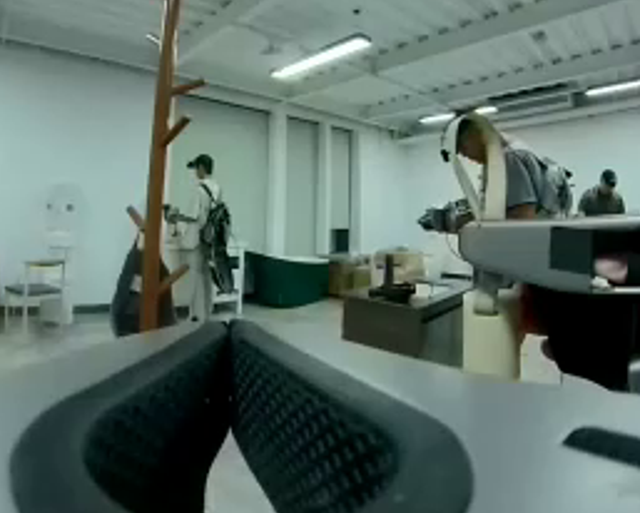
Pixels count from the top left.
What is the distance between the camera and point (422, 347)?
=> The depth is 2426 mm.
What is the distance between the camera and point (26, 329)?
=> The depth is 3262 mm.
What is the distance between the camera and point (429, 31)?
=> The depth is 4101 mm.
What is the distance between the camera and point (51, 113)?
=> The depth is 3627 mm.
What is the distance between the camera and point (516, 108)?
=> The depth is 6342 mm.
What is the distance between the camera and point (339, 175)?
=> The depth is 7108 mm.
